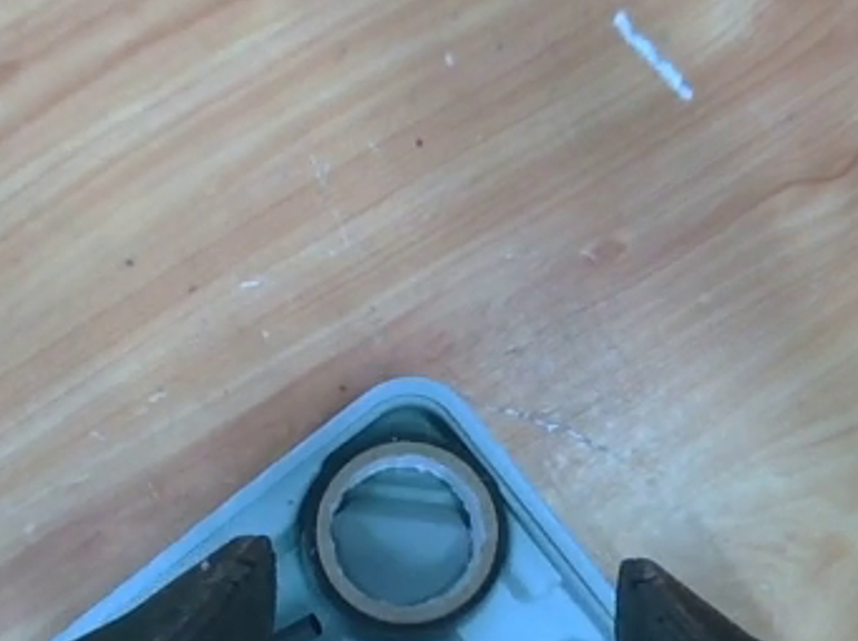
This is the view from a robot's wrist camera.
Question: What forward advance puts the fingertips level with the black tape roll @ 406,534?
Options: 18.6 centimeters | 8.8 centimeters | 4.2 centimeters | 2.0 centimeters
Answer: 4.2 centimeters

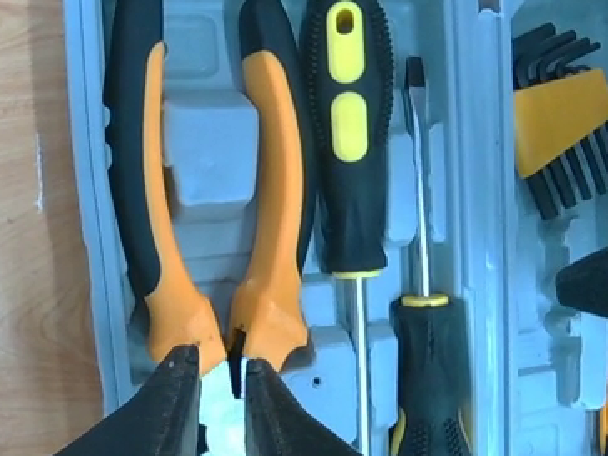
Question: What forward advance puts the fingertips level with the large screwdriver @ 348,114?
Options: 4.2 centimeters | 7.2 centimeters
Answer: 7.2 centimeters

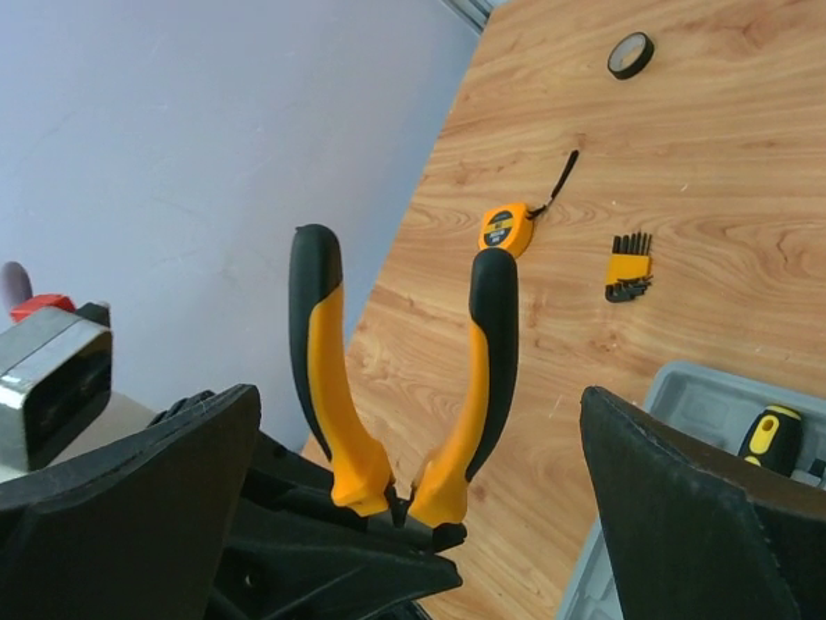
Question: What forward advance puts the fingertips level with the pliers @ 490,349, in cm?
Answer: 0.9 centimeters

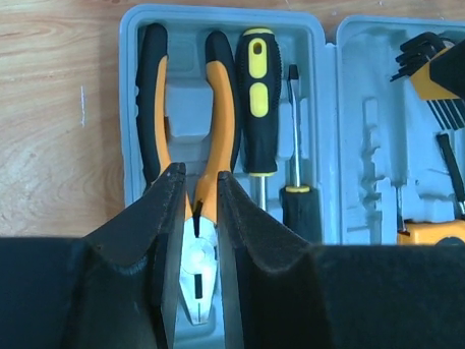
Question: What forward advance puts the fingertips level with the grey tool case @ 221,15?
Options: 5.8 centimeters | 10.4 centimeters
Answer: 10.4 centimeters

